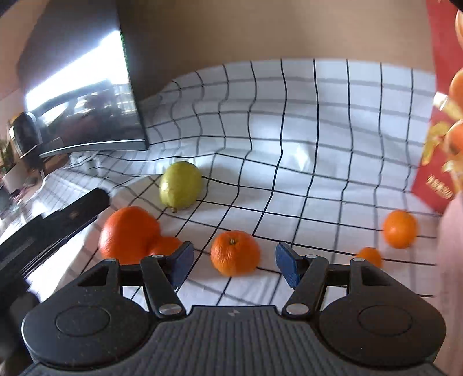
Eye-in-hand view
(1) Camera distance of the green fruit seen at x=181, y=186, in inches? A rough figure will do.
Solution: ~11 inches
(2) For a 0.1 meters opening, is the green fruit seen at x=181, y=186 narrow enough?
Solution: Yes
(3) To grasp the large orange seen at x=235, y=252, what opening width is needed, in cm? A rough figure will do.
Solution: ~5 centimeters
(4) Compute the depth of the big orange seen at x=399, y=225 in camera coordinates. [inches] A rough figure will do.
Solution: ~7 inches
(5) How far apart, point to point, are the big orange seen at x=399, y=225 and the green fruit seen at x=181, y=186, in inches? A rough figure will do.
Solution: ~10 inches
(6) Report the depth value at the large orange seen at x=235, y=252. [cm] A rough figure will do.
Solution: ~19 centimeters
